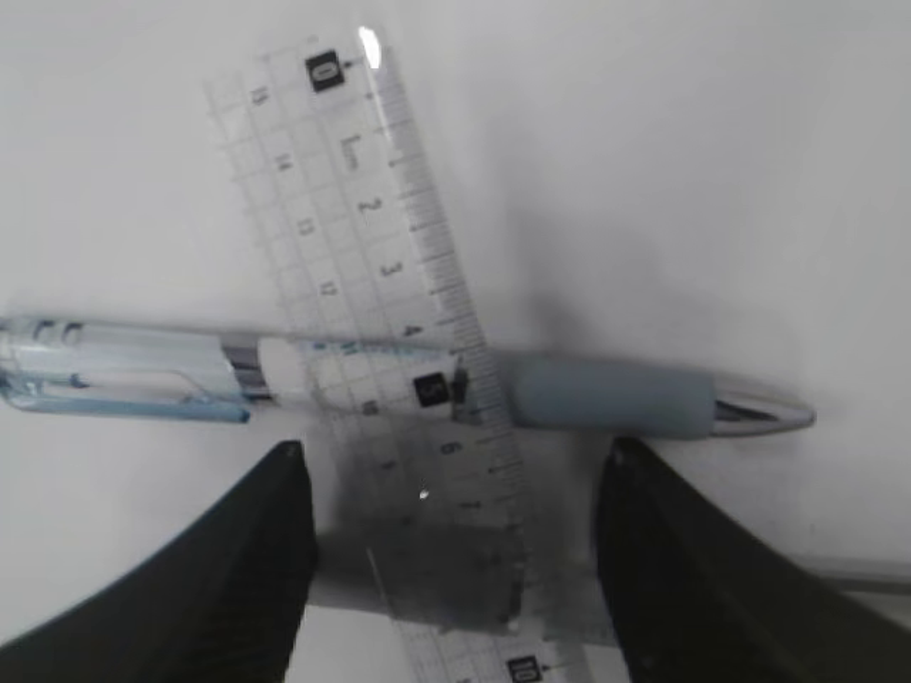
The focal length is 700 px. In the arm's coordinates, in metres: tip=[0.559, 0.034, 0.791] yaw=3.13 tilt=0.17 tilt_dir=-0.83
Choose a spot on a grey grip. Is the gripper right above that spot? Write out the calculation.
Grey grip: at (598, 397)
Spot straight below the gripper: (451, 461)
Offset right in the picture ≈ 0.024 m
Offset up in the picture ≈ 0.015 m
Picture right, in the arm's axes = (cos(yaw), sin(yaw)) = (cos(3.13), sin(3.13)) = (-1.000, 0.012)
Picture up, in the arm's axes = (-sin(yaw), cos(yaw)) = (-0.012, -1.000)
Move = offset right × picture right + offset up × picture up = 0.024 × (-1.000, 0.012) + 0.015 × (-0.012, -1.000) = (-0.024, -0.015) m
Target = tip + move = (0.559, 0.034) + (-0.024, -0.015) = (0.535, 0.019) m
Length of the move = √((-0.024)² + (-0.015)²) = 0.028 m
Lined up (within 0.02 m)? 0.028 ≥ 0.02, so no
